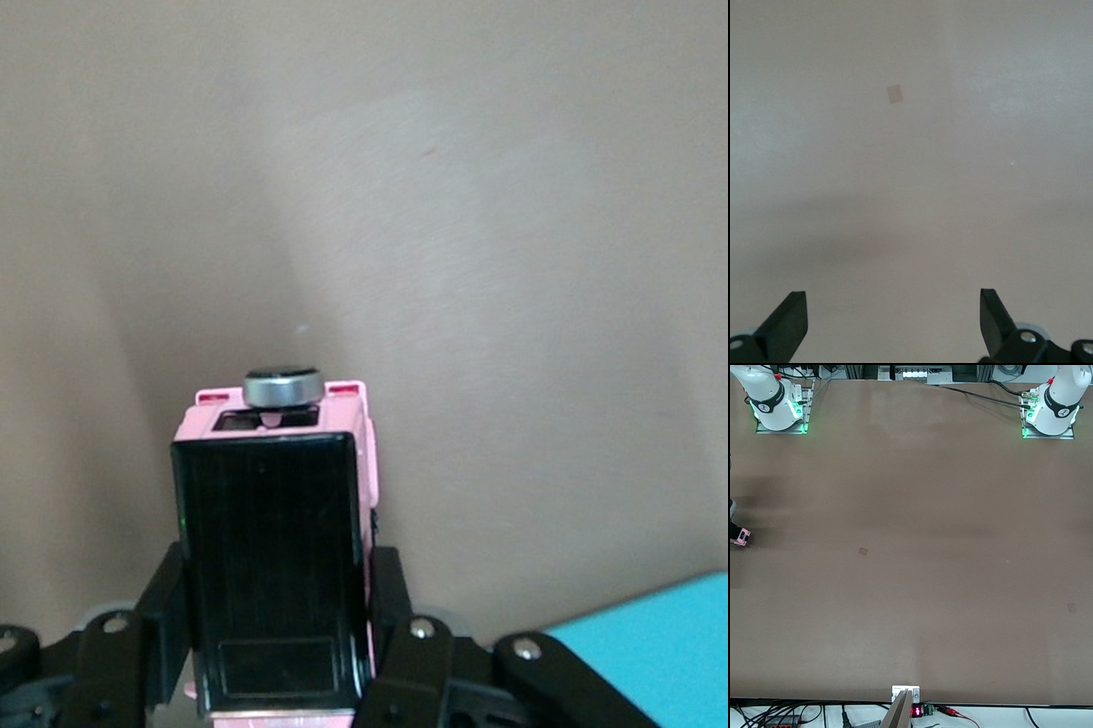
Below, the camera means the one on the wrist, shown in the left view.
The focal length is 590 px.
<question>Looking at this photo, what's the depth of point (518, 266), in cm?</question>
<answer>23.6 cm</answer>
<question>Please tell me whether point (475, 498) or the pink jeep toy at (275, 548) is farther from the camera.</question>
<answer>point (475, 498)</answer>
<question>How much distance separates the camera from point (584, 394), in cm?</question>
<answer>24.2 cm</answer>
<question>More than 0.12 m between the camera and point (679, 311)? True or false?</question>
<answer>true</answer>
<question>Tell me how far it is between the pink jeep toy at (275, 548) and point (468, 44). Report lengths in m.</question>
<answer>0.198 m</answer>
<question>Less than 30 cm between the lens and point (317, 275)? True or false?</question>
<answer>true</answer>
